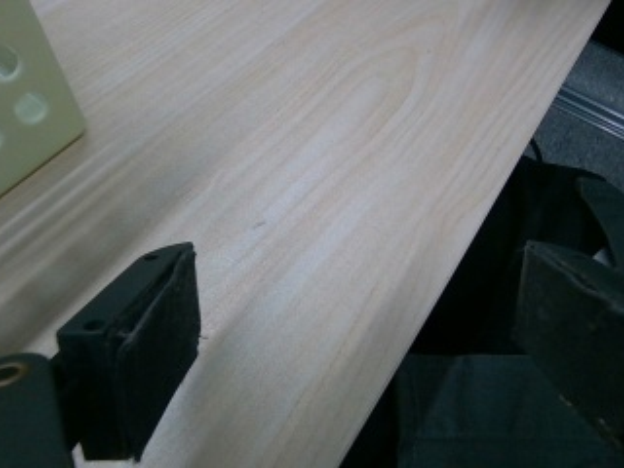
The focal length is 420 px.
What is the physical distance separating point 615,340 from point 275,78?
0.471 feet

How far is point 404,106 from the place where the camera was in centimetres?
16.7

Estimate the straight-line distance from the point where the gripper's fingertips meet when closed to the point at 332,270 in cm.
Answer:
1.9

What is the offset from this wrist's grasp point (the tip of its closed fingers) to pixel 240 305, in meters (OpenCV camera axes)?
(-0.034, 0.013, 0.009)

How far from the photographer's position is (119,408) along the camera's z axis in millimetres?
62

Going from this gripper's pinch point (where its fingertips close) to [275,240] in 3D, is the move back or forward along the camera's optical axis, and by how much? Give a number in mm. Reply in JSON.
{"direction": "forward", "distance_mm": 20}

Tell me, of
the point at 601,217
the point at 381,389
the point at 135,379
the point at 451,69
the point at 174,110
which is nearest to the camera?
the point at 135,379

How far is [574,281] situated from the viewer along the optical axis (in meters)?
0.07

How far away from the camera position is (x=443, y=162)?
0.15 meters

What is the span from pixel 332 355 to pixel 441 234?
0.06 metres

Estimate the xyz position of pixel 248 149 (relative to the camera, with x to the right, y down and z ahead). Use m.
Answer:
(-0.022, -0.030, 0.150)

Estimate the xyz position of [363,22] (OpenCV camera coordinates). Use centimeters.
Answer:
(2.4, -9.6, 19.1)

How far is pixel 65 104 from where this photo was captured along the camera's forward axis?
0.433 feet

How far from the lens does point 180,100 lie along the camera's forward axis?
0.521 ft

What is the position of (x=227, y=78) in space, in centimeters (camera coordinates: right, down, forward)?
(-3.3, -6.1, 16.6)

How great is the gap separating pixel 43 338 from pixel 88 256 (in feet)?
0.08

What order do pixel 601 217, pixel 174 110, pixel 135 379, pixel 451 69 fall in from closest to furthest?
pixel 135 379 → pixel 174 110 → pixel 451 69 → pixel 601 217

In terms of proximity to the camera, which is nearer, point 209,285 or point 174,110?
point 209,285

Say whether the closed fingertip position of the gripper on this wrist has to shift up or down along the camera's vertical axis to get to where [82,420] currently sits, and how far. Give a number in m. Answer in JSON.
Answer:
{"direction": "down", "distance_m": 0.019}

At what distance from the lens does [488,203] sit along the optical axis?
0.482ft

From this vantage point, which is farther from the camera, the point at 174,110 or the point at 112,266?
the point at 174,110

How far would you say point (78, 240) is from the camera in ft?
0.42

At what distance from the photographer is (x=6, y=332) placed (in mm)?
114

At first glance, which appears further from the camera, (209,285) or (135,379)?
(209,285)

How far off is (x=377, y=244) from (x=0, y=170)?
0.376 ft

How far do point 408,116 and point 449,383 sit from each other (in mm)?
118
